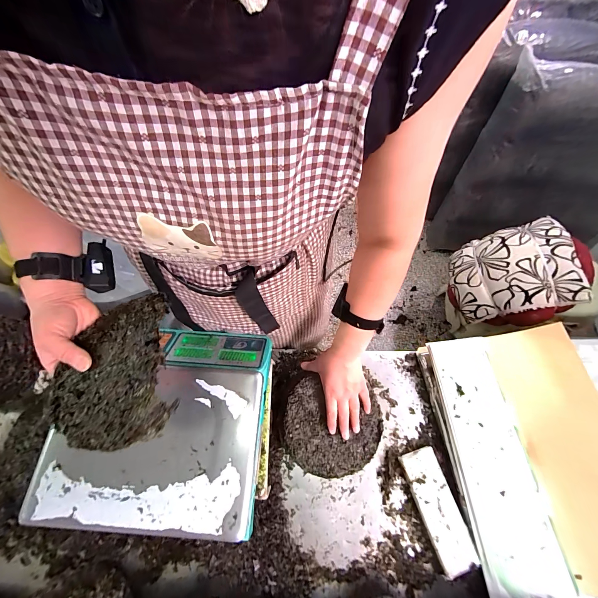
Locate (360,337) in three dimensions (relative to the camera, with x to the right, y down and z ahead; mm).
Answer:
(107, 67, 468)

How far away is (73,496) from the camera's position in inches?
15.70

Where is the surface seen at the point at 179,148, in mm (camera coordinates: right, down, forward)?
(-79, -99, 180)

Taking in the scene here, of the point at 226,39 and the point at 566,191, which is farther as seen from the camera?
the point at 566,191

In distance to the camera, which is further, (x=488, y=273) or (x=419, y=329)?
(x=419, y=329)

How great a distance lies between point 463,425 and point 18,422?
919 mm

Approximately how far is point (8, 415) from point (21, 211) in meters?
0.543

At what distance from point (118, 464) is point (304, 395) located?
0.321 m

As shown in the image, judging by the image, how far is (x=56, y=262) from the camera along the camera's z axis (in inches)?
14.26

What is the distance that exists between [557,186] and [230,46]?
1.396m

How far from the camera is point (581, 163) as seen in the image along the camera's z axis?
3.175ft

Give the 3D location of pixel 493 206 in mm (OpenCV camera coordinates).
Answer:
(836, -395, 1157)

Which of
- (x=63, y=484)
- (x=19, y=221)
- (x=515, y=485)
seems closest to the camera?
(x=19, y=221)

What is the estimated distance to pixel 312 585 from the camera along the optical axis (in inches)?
19.87

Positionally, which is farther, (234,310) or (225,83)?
(234,310)

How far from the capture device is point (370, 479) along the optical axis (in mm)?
568

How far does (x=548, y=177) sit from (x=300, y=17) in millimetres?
1349

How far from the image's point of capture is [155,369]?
1.094 feet

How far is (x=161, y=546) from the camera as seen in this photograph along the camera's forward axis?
0.525m

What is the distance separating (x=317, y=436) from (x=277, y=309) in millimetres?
272

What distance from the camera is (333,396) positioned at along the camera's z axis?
0.515 meters

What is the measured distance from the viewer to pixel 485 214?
117.5cm

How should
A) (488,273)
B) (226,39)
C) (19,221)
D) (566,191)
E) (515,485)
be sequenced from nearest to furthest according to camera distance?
(226,39) < (19,221) < (515,485) < (488,273) < (566,191)
